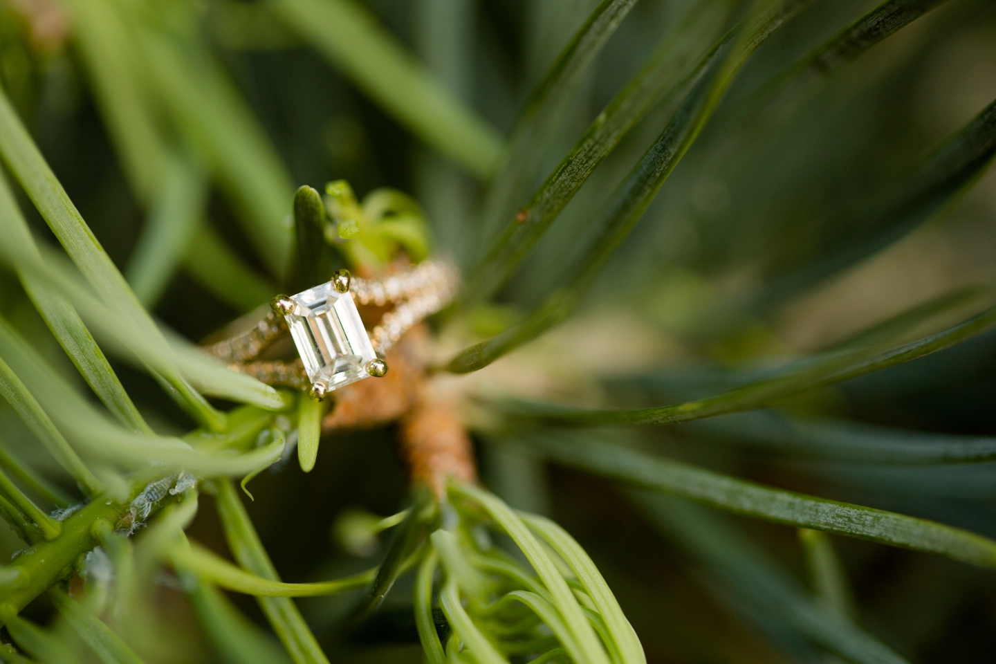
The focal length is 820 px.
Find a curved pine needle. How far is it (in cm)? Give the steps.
Pixel: (254, 582)
Edge pixels: (174, 564), (362, 587)
Size in pixels = sqrt((362 - 174)^2 + (587 - 564)^2) = 189 px
Physical size: about 1.3 cm
Depth = focal length * physical size / size in pixels = 820 * 1.3 / 189 = 5.6 cm
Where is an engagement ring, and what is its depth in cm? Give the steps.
Pixel: (339, 326)
Edge pixels: (234, 369), (457, 281)
Size in pixels = sqrt((457 - 234)^2 + (369 - 281)^2) = 240 px
Physical size: about 1.8 cm
Depth = focal length * physical size / size in pixels = 820 * 1.8 / 240 = 6.2 cm
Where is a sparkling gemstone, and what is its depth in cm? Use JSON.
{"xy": [330, 335], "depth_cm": 6.0}
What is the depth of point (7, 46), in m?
0.082
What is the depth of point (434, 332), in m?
0.084
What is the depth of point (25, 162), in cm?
5.3
